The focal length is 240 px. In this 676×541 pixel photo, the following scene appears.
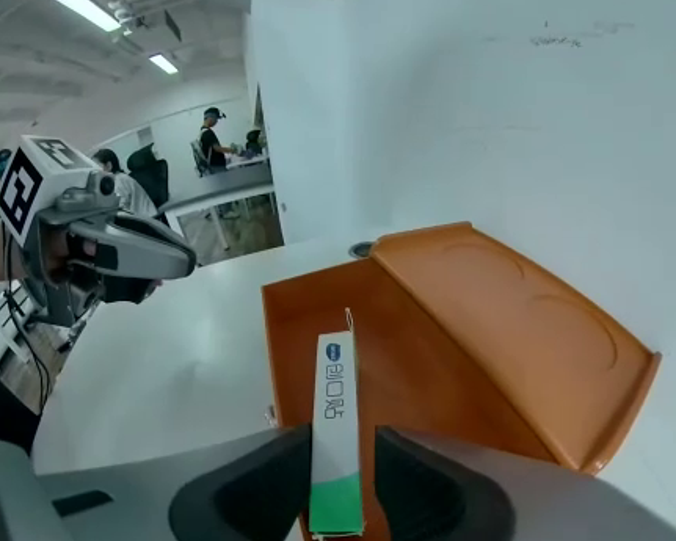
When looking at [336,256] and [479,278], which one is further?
[336,256]

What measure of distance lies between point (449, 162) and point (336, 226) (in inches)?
22.99

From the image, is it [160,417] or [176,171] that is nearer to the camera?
[160,417]

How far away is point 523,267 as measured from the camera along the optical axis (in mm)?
229

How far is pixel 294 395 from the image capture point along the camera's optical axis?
193mm

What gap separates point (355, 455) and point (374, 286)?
20.3 centimetres

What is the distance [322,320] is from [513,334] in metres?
0.194

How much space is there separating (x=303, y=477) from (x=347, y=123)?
745mm

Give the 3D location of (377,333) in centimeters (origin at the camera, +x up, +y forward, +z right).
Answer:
(-7.1, 26.2, 4.5)

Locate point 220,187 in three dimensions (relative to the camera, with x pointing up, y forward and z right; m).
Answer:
(0.518, 1.343, -0.705)

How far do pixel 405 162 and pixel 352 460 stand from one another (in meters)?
0.451

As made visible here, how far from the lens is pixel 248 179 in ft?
4.712

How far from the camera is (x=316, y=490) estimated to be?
0.079 meters

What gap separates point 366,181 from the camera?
60.2 cm

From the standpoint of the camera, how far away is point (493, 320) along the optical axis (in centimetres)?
17.6

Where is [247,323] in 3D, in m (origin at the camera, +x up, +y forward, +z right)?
(-0.070, 0.304, -0.124)

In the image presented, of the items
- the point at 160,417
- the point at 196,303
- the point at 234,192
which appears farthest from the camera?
the point at 234,192

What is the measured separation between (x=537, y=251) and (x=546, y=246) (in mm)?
13

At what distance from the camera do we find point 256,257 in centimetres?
45.2

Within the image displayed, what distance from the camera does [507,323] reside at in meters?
0.171

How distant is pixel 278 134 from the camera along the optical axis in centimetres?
77.6

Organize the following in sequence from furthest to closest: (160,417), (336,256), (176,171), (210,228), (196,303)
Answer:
(176,171) → (210,228) → (336,256) → (196,303) → (160,417)

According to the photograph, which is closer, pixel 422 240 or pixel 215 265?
pixel 422 240
